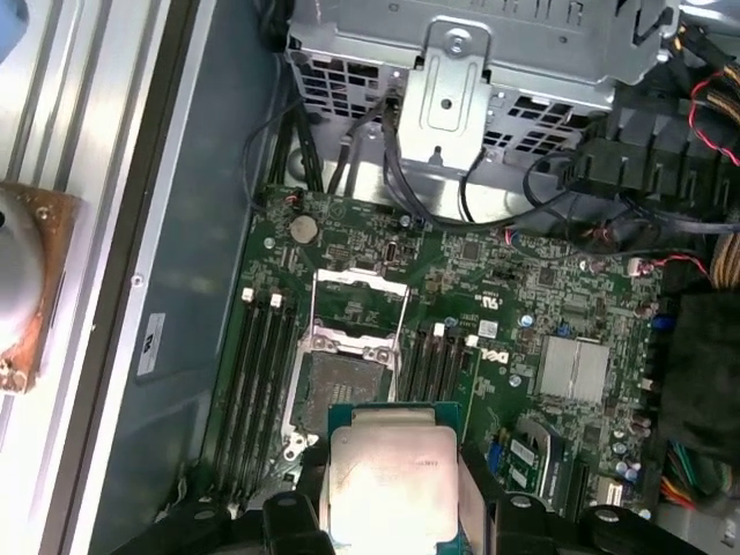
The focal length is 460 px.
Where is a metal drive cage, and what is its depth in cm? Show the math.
Location: (463, 69)
Opposite edges: (298, 86), (614, 86)
Span in the image = 614 - 298 = 316 px
Real span: about 19.7 cm
Distance from the camera = focal length * real span / span in the image = 460 * 19.7 / 316 = 28.7 cm
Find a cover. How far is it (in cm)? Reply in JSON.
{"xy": [360, 278], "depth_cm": 28.7}
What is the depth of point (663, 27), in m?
0.209
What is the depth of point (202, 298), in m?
0.280
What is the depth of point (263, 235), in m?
0.339
